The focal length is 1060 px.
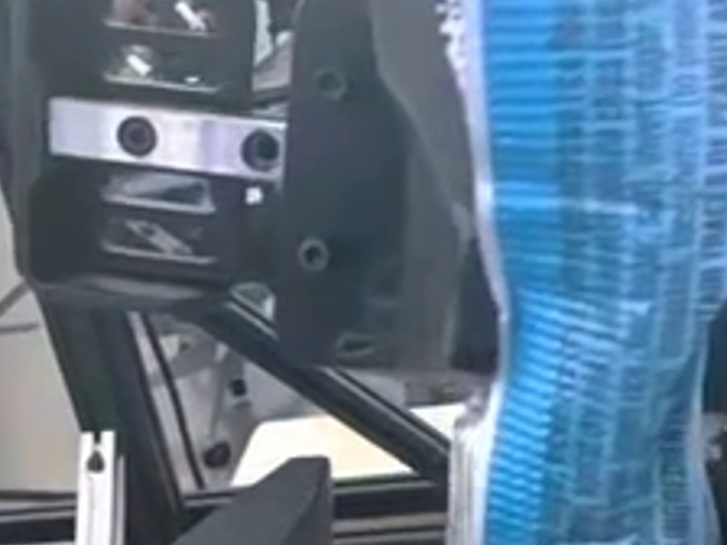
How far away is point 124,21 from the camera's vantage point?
16.9cm

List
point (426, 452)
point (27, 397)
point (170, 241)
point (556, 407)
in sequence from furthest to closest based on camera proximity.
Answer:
point (27, 397), point (426, 452), point (170, 241), point (556, 407)

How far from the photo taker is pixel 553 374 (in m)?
0.083

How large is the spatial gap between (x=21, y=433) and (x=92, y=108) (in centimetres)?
285.9

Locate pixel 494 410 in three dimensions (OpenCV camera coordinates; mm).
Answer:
(11, 11, 85)

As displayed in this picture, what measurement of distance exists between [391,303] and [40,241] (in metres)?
0.058

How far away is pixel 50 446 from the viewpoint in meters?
2.733

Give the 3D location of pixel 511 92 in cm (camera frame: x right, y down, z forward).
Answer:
(1.2, -1.4, 8.1)

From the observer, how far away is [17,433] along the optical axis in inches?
112.50

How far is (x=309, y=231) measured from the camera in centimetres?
16.5

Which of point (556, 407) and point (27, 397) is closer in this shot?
point (556, 407)

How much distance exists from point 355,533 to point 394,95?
0.496m

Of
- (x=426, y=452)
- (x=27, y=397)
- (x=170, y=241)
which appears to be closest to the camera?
(x=170, y=241)

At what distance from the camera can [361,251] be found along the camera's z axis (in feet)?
0.539

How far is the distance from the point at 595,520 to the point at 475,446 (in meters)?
0.012

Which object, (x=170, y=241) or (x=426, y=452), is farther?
(x=426, y=452)

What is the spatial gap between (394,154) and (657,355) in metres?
0.083

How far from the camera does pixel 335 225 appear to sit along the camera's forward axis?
0.164 m

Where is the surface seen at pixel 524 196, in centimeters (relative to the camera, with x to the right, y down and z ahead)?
(1.3, -0.6, 8.2)

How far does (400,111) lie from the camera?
0.156 metres

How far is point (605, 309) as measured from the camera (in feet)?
0.272

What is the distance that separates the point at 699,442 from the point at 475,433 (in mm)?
19

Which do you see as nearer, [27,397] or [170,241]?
[170,241]
